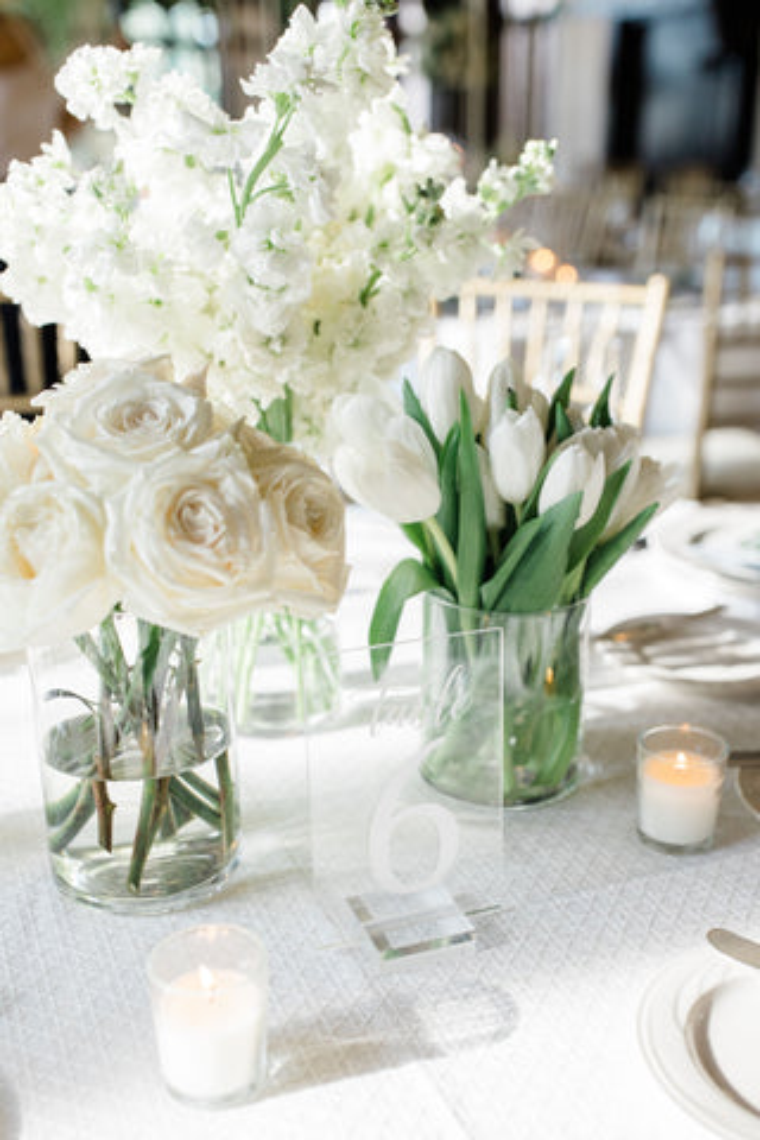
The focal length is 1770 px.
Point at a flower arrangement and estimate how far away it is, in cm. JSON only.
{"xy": [497, 554], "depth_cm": 105.5}
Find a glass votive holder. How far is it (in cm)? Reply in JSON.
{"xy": [210, 1012], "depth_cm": 82.1}
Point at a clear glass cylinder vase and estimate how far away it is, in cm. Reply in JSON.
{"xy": [134, 768], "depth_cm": 94.0}
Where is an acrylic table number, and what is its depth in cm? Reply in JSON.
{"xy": [397, 811], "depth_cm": 94.7}
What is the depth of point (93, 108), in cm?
103.8
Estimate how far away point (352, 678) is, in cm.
93.6
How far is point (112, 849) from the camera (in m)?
0.95
